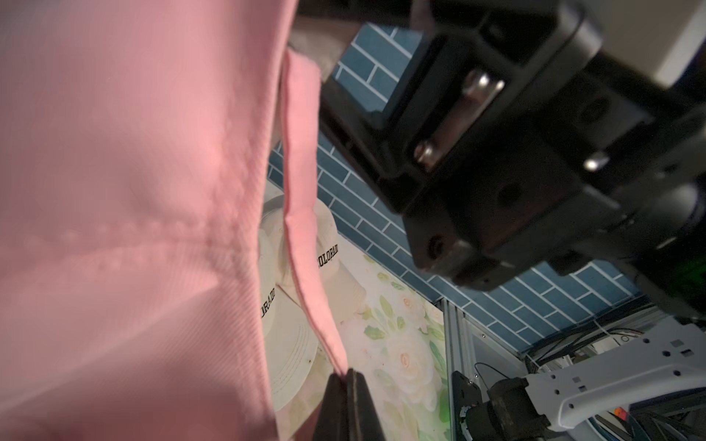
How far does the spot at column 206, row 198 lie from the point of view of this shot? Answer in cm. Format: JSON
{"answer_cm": 5.3}
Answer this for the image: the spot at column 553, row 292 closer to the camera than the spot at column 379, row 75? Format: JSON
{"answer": false}
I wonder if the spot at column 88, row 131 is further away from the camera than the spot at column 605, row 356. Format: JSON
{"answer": false}
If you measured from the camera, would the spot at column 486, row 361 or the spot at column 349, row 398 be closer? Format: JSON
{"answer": "spot at column 349, row 398"}
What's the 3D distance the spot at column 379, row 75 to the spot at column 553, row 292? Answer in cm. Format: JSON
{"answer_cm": 64.5}
